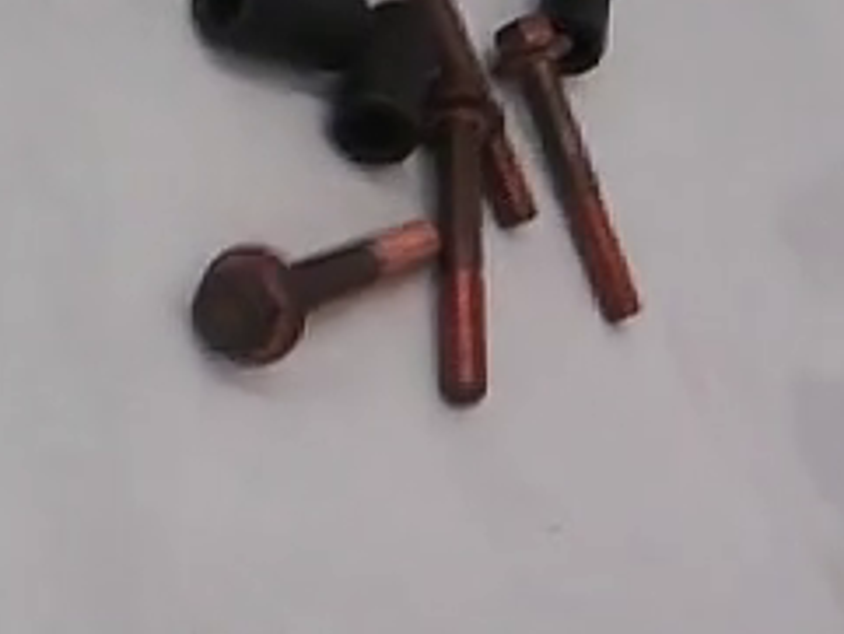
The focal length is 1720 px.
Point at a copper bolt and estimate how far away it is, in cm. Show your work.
Location: (534, 47)
Edges: (522, 20), (607, 320)
Size in the image = sqrt((607 - 522)**2 + (320 - 20)**2) = 312 px
Real size ~ 7.3 cm
Distance from the camera = focal length * real size / size in the image = 1720 * 7.3 / 312 = 40.2 cm
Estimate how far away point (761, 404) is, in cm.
43.8
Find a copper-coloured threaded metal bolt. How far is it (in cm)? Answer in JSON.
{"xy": [453, 117], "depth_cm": 36.7}
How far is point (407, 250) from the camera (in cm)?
33.6
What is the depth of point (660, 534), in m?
0.377
